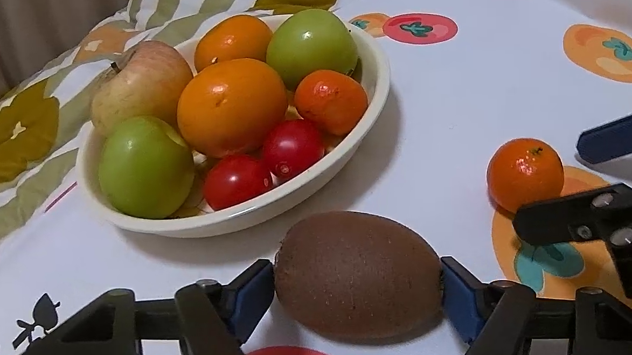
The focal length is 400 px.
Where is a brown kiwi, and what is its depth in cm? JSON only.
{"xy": [353, 277], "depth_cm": 12.9}
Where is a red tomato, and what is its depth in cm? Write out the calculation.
Location: (293, 145)
Edge pixels: (266, 164), (317, 130)
Size in the image = sqrt((317 - 266)^2 + (164 - 130)^2) = 61 px
True size: about 3.1 cm
Distance = focal length * true size / size in the image = 400 * 3.1 / 61 = 20.3 cm
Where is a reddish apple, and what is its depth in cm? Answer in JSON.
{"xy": [146, 79], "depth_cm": 20.1}
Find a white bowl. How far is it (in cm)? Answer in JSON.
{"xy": [242, 216], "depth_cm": 16.2}
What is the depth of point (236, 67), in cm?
19.9
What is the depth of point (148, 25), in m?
0.906
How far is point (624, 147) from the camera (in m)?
0.170
